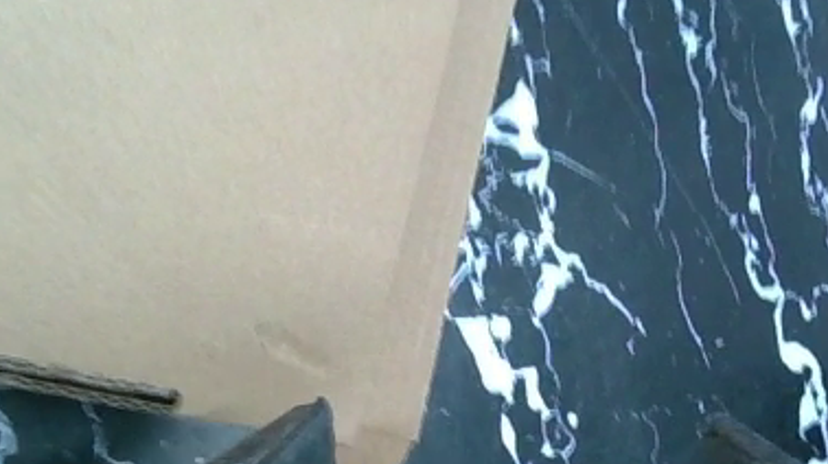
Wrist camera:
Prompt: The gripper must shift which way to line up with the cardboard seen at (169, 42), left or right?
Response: Left.

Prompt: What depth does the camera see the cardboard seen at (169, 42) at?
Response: 16.1 cm.

